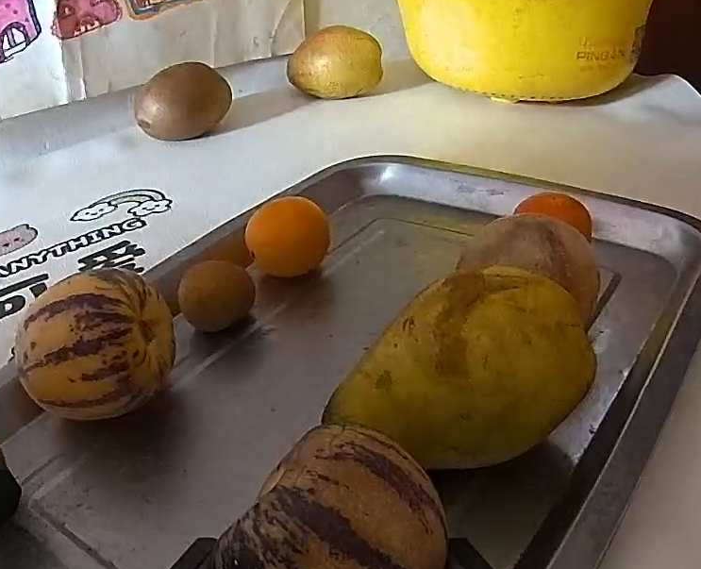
Between the spot at pixel column 604, row 534 and the spot at pixel column 412, row 241, the object deeper in the scene is the spot at pixel column 412, row 241.
Looking through the camera, the spot at pixel column 228, row 442 is about 21.6 cm away.
Seen from the camera, the spot at pixel column 26, row 376 lies at a depth of 20.7 cm.
